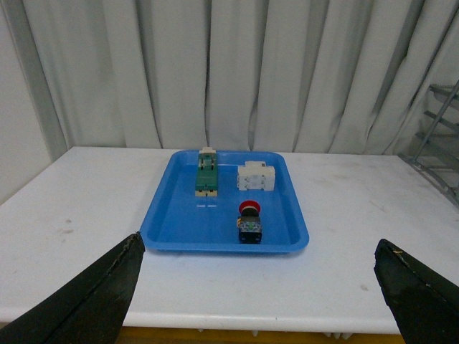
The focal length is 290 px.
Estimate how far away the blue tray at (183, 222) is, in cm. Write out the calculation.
Actual span ≈ 26.0 cm
Edges: (153, 200), (297, 203)
Span in the image = sqrt((297 - 153)^2 + (203 - 200)^2) = 144 px
Distance = focal length * actual span / span in the image = 290 * 26.0 / 144 = 52.4 cm
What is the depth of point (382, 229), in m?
0.509
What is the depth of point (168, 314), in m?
0.361
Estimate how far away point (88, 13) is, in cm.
57.7
